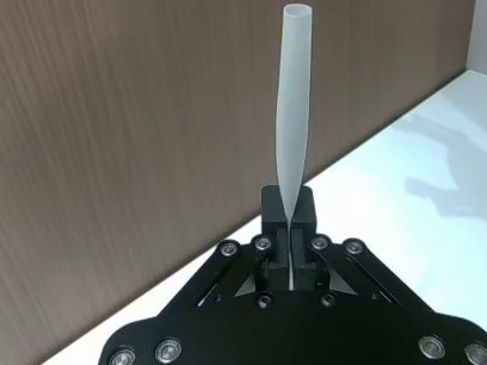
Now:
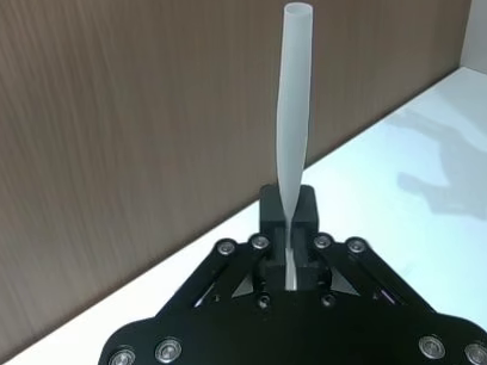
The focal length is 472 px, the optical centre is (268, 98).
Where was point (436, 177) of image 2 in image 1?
[444, 180]
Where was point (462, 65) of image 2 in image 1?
[468, 67]
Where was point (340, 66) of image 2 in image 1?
[345, 75]
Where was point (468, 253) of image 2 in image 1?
[476, 255]
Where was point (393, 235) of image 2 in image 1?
[401, 239]
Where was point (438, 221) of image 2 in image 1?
[446, 224]
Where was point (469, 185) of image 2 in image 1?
[477, 187]
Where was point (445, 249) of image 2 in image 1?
[453, 252]
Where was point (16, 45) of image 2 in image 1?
[33, 72]
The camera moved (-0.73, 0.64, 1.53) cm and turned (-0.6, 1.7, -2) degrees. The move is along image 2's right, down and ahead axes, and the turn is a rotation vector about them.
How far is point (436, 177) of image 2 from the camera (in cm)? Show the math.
Same point in image 1: (444, 180)
Lens distortion: small
Without the rotation = (444, 180) rotated by (0.6, -1.7, 2) degrees = (425, 180)
Disparity in x = 425 - 436 = -11 px
Pixels from centre = 425 - 268 = 157 px
Depth = (focal length · move right - pixels from centre · move ahead) / disparity = (472 · (-0.73) - 157 · 1.53) / (-11) = (-344.56 - 240.21) / (-11) = -584.77 / (-11) = 53.2 cm
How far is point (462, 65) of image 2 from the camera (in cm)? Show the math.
Same point in image 1: (468, 67)
Lens distortion: small
Without the rotation = (468, 67) rotated by (0.6, -1.7, 2) degrees = (453, 69)
Disparity in x = 453 - 462 = -9 px, too small to triangulate
Depth ≈ 75.9 cm
